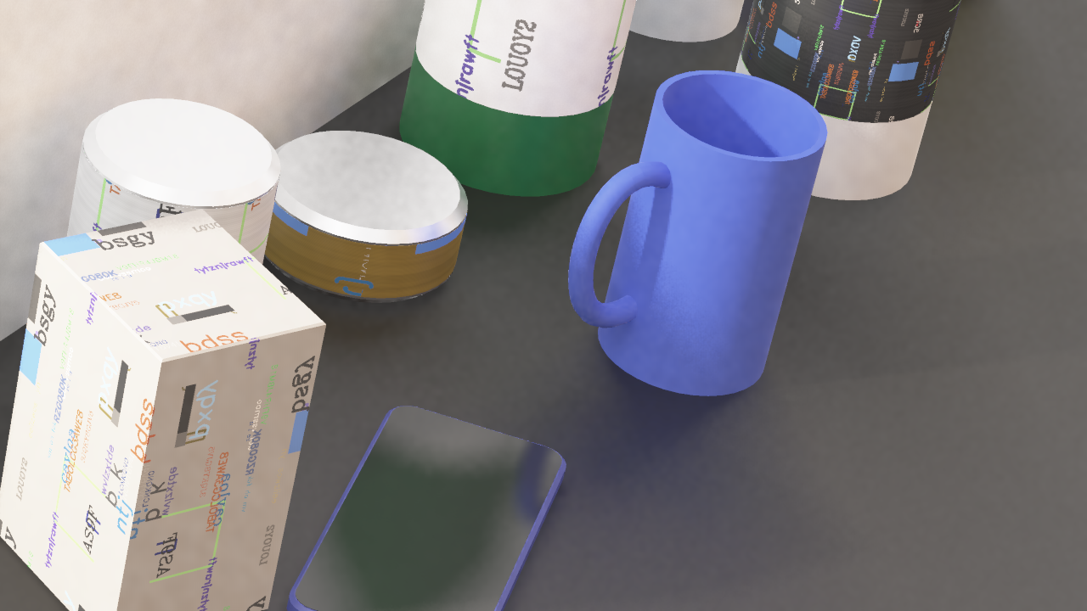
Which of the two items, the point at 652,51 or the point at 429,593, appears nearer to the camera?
the point at 429,593

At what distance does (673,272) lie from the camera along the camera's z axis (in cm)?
165.6

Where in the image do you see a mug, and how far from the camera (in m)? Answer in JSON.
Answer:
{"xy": [702, 232], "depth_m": 1.643}

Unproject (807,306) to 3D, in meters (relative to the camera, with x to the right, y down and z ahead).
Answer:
(0.111, 0.001, 1.759)

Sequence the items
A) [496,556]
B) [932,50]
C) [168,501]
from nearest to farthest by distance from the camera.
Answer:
[168,501] < [496,556] < [932,50]

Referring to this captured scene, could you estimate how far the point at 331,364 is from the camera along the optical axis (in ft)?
5.406

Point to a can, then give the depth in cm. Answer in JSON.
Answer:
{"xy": [364, 217], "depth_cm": 167.9}

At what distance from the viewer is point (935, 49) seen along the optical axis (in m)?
1.820

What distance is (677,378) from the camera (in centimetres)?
167.8

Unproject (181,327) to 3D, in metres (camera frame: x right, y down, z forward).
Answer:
(-0.123, 0.007, 1.417)

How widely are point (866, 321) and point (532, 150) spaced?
0.159m

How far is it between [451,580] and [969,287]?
14.39 inches

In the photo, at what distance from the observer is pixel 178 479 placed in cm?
143.5

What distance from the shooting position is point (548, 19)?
68.61 inches

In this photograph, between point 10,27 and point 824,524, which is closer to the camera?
point 10,27

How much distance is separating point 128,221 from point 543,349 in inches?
8.90

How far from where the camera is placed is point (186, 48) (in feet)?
5.427

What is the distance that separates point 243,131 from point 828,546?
27.6cm

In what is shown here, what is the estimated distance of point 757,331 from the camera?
1.678 metres
